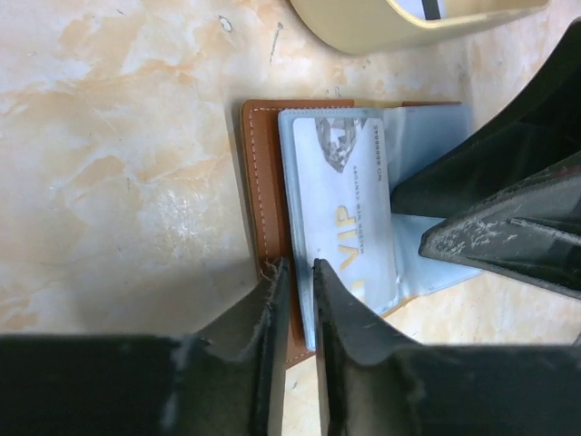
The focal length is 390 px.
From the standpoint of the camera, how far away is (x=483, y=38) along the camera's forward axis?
0.863ft

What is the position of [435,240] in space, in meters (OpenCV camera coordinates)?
(0.059, 0.009, 0.158)

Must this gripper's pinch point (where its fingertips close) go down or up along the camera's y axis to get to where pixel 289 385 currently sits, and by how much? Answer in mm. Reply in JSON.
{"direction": "down", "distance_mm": 49}

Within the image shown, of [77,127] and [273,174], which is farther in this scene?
[273,174]

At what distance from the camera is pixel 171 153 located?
0.423 ft

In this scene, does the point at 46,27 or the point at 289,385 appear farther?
the point at 289,385

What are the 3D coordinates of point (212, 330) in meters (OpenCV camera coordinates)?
(-0.016, 0.023, 0.082)

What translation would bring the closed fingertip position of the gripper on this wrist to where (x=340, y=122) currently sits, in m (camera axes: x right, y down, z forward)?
(0.017, -0.059, 0.012)

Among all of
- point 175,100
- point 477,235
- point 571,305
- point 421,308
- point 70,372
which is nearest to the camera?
point 70,372

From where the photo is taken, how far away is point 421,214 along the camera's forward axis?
19.1 centimetres

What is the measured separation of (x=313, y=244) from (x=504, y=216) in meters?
0.077

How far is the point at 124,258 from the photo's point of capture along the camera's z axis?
120 millimetres

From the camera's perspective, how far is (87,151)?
11.4 centimetres

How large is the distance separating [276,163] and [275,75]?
0.036 m

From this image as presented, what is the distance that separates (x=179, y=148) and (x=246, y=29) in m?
0.054

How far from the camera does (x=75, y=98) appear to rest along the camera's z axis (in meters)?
0.112

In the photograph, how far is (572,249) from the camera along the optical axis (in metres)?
0.163

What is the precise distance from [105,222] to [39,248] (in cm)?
1.8

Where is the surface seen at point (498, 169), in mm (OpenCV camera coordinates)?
(99, -23, 182)

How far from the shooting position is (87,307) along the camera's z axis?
11.4cm

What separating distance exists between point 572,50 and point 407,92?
0.244 feet

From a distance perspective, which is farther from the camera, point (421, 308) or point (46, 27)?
point (421, 308)

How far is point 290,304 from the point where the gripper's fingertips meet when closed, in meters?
0.015

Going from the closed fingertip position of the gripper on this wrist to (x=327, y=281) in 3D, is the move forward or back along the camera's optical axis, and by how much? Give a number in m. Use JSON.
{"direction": "back", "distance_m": 0.032}

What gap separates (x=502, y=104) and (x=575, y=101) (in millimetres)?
118

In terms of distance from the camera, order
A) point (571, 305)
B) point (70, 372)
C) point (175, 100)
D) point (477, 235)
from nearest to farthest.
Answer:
1. point (70, 372)
2. point (175, 100)
3. point (477, 235)
4. point (571, 305)

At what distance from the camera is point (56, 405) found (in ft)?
0.099
